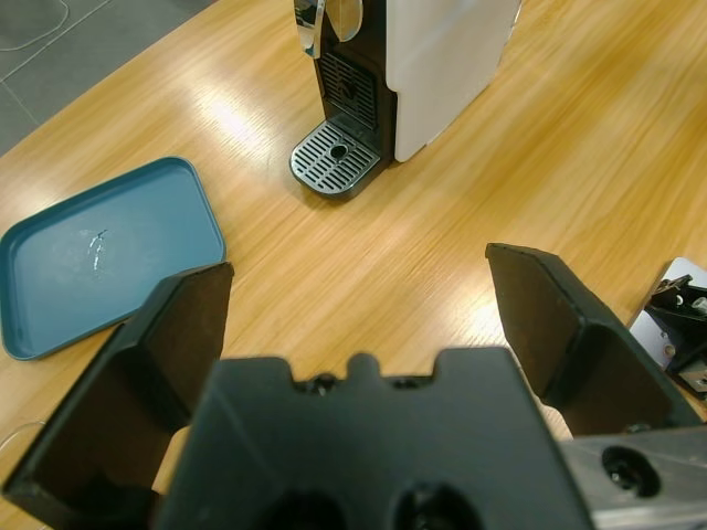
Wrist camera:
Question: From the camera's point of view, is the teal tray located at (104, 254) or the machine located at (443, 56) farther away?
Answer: teal tray

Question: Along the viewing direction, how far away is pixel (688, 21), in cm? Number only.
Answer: 43.1

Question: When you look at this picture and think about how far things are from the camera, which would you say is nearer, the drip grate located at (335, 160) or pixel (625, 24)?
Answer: drip grate located at (335, 160)

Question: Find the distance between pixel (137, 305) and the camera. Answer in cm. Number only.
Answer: 33.1

